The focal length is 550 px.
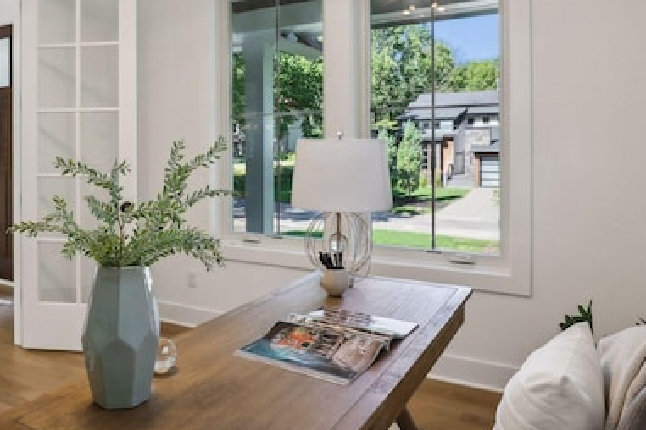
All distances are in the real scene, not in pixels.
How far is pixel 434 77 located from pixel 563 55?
641mm

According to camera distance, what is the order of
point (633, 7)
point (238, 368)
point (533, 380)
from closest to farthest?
1. point (533, 380)
2. point (238, 368)
3. point (633, 7)

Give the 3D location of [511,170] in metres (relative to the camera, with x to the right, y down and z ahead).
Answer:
(0.93, -0.24, 2.93)

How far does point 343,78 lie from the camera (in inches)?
125

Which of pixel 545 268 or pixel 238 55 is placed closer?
pixel 545 268

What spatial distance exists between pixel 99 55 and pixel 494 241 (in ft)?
8.31

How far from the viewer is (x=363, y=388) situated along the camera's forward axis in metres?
1.32

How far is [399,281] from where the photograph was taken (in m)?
2.34

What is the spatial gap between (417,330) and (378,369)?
341 mm

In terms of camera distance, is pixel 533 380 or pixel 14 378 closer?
pixel 533 380

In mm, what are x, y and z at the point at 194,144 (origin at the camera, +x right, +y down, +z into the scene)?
(-875, -476, 3591)

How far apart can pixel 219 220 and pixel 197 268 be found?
1.18 feet

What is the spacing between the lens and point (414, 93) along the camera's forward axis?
10.4 ft

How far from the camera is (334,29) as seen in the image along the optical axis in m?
3.16

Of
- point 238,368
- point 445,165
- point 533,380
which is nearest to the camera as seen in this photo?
point 533,380

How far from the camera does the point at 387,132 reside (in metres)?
3.26

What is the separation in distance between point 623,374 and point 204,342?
98 centimetres

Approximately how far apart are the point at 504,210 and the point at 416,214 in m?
0.46

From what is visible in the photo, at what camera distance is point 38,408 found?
43.5 inches

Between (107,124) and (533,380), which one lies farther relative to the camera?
(107,124)

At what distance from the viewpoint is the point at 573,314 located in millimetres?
2873

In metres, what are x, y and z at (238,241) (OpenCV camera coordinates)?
(-0.59, 0.18, 3.71)

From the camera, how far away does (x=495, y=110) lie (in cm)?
306
